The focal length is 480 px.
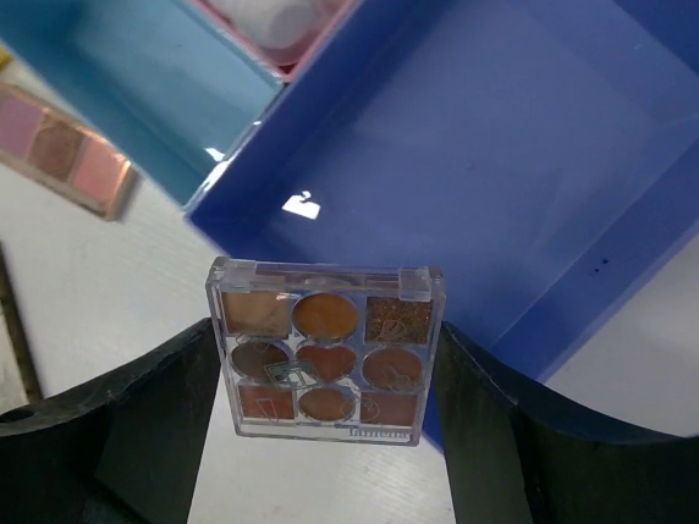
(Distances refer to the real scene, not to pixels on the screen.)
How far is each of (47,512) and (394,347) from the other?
3.58 inches

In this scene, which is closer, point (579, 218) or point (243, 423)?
point (243, 423)

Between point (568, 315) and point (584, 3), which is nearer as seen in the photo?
point (568, 315)

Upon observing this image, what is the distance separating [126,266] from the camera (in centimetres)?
30.3

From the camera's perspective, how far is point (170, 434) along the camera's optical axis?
10.3cm

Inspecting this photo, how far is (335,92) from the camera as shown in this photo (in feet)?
0.838

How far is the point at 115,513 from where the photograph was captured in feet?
0.260

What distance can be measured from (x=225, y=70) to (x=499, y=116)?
15.9cm

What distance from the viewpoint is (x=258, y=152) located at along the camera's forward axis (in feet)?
0.753

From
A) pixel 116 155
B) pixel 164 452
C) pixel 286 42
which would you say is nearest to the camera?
pixel 164 452

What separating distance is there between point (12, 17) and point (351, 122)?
0.192 m

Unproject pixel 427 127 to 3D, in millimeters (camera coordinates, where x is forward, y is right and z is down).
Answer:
(268, 43, -75)

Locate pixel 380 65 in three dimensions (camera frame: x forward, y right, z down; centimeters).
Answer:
(26.8, 1.7, -10.9)

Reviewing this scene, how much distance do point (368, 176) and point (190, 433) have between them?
0.621ft

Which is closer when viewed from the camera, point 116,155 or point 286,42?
point 286,42

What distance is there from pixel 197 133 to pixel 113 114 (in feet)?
0.154

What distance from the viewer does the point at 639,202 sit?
252mm

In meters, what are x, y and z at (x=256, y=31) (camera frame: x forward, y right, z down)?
(0.199, -0.039, -0.096)

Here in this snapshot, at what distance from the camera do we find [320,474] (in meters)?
0.296

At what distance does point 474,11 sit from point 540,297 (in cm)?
16.0

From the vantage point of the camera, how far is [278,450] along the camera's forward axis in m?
0.299

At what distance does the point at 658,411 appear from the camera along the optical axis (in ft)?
0.870

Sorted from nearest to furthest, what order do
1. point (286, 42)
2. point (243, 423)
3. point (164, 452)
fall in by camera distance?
point (164, 452)
point (243, 423)
point (286, 42)
